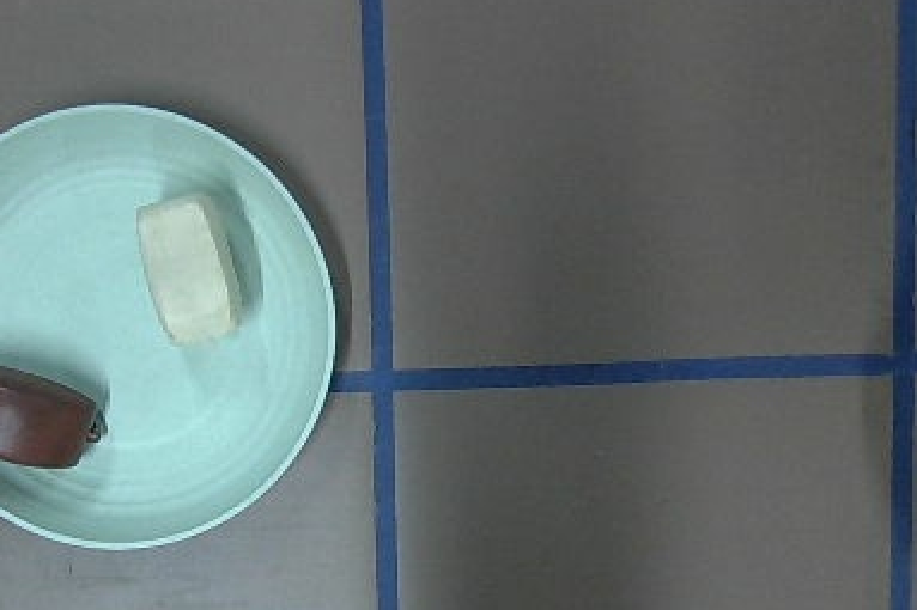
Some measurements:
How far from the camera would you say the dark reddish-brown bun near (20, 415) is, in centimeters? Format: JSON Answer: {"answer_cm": 48.2}
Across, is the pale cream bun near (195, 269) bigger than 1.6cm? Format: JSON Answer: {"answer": true}
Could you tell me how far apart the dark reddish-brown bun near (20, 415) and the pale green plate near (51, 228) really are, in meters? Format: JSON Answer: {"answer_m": 0.094}
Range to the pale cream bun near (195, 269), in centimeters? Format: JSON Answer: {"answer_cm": 47.2}
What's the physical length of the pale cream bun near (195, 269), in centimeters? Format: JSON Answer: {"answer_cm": 6.2}
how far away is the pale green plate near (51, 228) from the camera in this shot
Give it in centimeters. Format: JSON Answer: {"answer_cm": 51.8}
